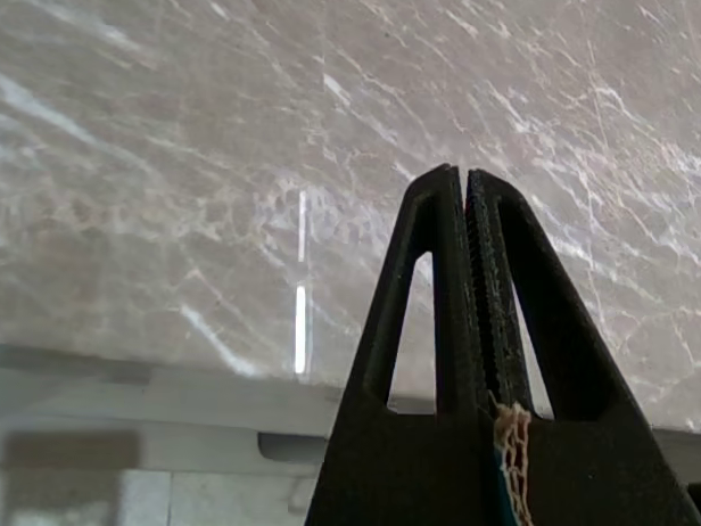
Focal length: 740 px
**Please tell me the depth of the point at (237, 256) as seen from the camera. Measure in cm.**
26.2 cm

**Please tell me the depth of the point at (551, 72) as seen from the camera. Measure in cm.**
44.0 cm

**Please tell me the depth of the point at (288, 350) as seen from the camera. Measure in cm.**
26.4 cm

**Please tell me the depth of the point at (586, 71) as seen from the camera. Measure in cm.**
47.0 cm

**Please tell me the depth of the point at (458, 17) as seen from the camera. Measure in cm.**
39.5 cm

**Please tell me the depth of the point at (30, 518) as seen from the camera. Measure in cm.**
100.9 cm

